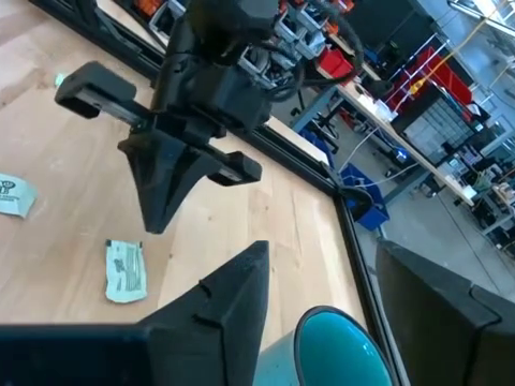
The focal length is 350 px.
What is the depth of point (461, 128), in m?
2.35
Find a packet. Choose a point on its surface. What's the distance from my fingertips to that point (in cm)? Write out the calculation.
Where the fingertips would meet: pixel (321, 254), depth ≈ 10.9 cm
Packet: pixel (127, 267), depth ≈ 30.1 cm
Forward = object depth − fingertip depth = 30.1 − 10.9 = 19.2 cm
Right of the fingertips ≈ -15.1 cm
Down from the fingertips ≈ 4.5 cm
Distance = √(forward² + right² + down²) = √(19.2² + (-15.1)² + 4.5²) = 24.8 cm
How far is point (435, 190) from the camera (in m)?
4.90
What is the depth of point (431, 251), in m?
3.59
